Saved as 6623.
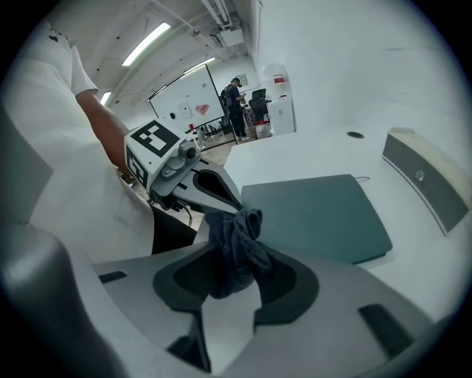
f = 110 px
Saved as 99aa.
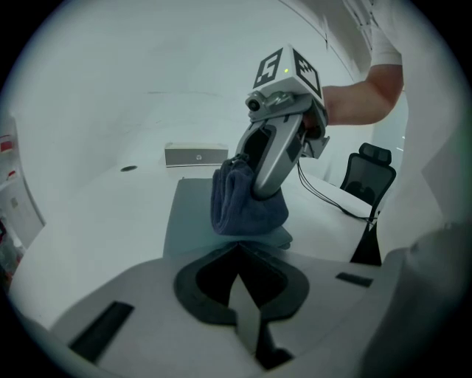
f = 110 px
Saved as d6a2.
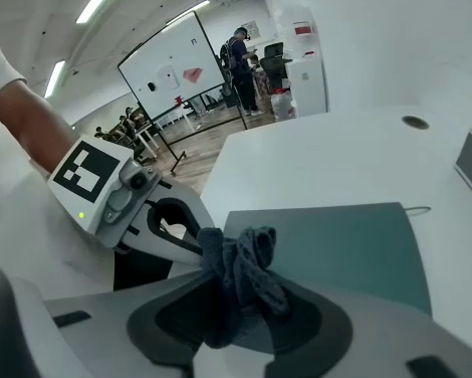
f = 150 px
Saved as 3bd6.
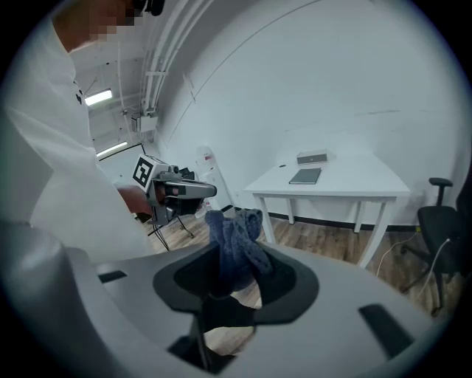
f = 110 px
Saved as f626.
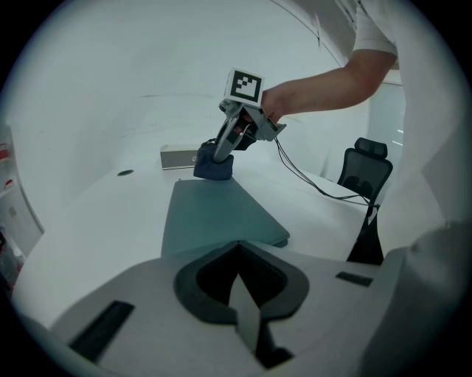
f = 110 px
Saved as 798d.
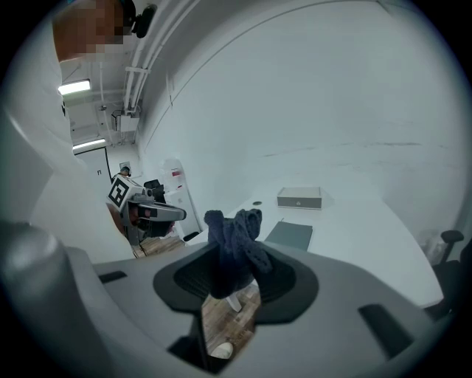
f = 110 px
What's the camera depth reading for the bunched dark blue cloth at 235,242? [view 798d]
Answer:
roughly 9.4 cm
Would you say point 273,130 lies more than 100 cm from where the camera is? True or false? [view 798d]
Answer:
false
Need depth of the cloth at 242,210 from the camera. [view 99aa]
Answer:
roughly 9.9 cm
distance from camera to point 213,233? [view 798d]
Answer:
roughly 10.3 cm
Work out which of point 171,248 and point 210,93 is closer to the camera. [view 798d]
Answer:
point 210,93
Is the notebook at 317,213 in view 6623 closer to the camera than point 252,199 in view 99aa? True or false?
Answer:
false
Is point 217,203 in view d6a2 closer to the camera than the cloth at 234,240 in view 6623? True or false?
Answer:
false
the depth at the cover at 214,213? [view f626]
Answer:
roughly 15.9 cm
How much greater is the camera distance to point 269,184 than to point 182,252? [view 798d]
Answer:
roughly 71.9 cm
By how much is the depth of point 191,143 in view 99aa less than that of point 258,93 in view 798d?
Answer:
16.3 cm
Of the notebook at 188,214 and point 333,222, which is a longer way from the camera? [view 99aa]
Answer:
point 333,222
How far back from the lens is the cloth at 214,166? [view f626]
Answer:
roughly 23.1 cm
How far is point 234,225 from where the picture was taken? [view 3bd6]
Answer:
roughly 9.9 cm
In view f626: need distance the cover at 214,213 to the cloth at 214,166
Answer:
roughly 11.2 cm
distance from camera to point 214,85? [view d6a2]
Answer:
roughly 156.8 cm
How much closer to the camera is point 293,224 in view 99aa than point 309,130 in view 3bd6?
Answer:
61.7 cm
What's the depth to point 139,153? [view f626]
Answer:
roughly 40.3 cm
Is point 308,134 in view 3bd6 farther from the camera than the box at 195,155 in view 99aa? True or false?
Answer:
true
